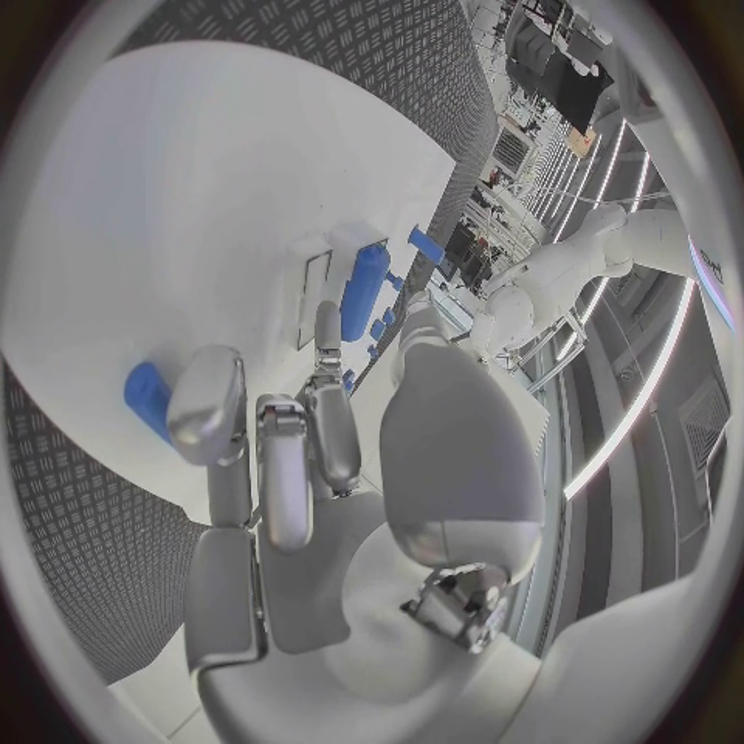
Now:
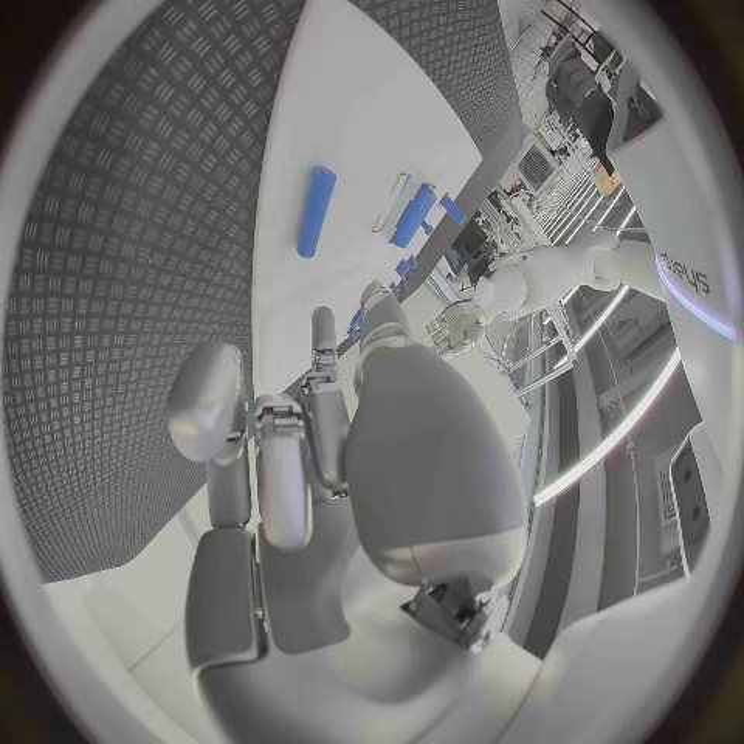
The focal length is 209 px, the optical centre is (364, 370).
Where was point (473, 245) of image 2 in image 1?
[462, 248]
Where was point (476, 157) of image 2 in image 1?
[449, 165]
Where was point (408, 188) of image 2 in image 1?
[338, 267]
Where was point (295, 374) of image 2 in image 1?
hidden
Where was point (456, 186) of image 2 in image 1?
[427, 211]
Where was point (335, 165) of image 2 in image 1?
[166, 341]
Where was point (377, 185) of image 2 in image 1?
[277, 294]
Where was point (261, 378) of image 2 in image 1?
hidden
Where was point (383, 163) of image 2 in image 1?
[271, 260]
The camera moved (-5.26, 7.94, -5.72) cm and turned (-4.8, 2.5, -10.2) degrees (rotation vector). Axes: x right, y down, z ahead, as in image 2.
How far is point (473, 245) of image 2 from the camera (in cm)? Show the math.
In image 1: (462, 248)
Lens distortion: too large to triangulate
Estimated depth ≈ 155.8 cm
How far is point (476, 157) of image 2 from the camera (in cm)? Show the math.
In image 1: (449, 165)
Lens distortion: too large to triangulate
Estimated depth ≈ 23.8 cm
